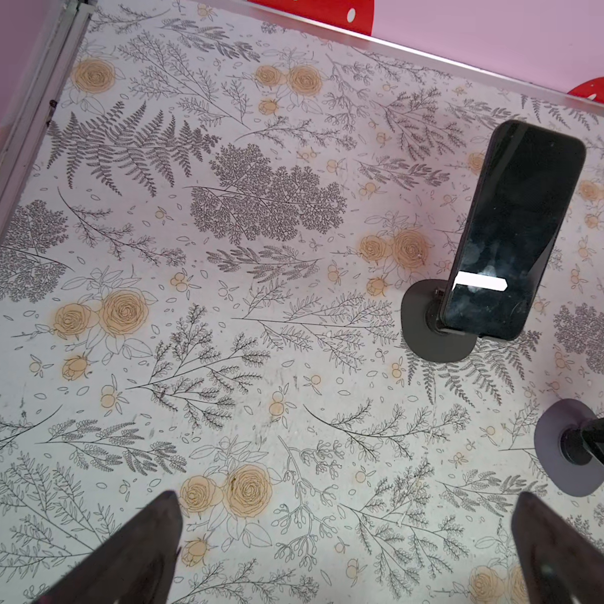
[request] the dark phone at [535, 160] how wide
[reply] approximately 70 mm
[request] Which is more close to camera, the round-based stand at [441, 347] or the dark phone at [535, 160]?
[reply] the dark phone
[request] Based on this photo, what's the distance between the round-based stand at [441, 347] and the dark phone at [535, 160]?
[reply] approximately 167 mm
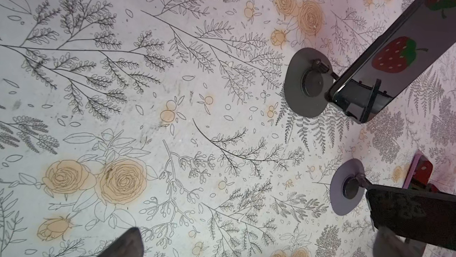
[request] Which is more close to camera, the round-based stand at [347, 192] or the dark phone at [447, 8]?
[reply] the dark phone
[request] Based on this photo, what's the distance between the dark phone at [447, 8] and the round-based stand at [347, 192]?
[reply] approximately 255 mm
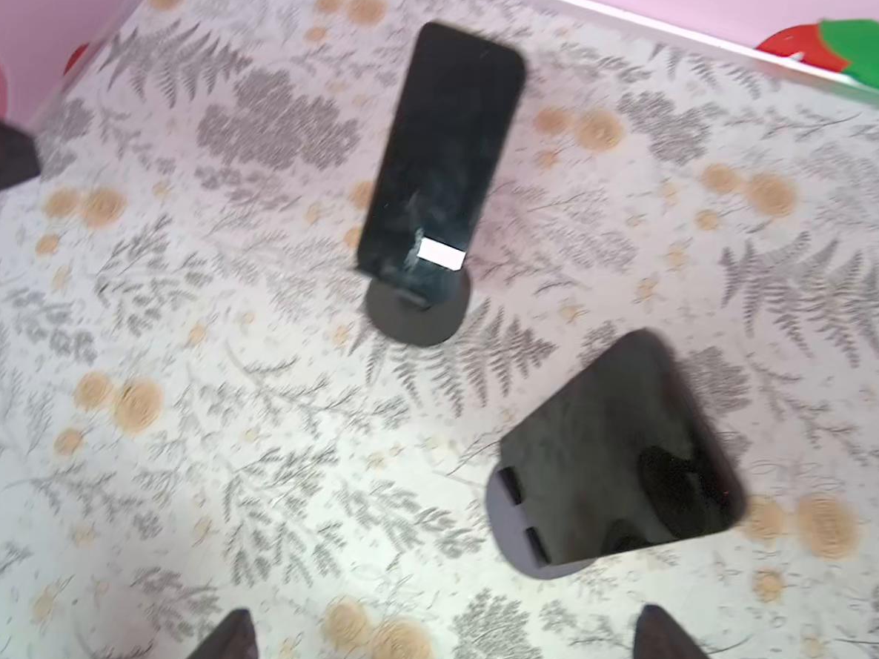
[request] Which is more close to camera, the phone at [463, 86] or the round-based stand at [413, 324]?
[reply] the phone
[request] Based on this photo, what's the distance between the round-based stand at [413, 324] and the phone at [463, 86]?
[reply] approximately 162 mm
